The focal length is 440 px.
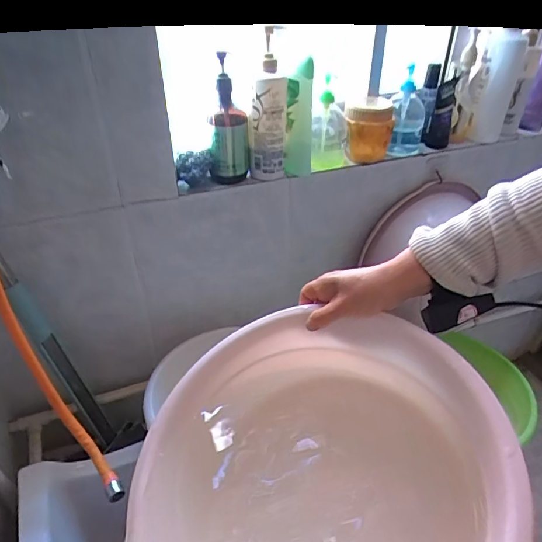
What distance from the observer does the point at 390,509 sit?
47.8 centimetres

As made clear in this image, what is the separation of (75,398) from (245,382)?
18.57 inches

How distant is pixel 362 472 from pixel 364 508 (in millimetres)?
41

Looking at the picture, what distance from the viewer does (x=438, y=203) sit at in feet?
3.171

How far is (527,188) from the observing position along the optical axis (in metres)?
0.418

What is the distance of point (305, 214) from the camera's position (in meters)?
0.878

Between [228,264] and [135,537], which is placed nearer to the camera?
[135,537]

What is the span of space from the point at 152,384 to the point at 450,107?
80.8 cm

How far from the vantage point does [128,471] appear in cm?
77.5

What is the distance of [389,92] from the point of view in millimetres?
926

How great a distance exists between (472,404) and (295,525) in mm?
228

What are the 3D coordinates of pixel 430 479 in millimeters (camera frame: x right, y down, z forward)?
(180, 236, 494)

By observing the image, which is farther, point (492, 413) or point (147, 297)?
point (147, 297)

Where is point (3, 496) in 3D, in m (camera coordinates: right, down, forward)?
(-0.437, 0.367, 0.712)

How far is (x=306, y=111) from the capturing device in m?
0.784

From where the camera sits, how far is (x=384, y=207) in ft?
3.164

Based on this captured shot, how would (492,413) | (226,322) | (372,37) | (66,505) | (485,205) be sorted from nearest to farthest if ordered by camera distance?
(492,413)
(485,205)
(66,505)
(372,37)
(226,322)

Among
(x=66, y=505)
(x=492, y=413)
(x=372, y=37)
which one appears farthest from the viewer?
(x=372, y=37)

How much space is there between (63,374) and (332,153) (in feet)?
2.149

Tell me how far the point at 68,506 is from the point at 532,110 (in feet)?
4.062

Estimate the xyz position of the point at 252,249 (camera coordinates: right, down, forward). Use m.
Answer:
(-0.038, -0.043, 0.875)

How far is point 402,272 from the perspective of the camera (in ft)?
1.493

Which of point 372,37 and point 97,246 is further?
point 372,37
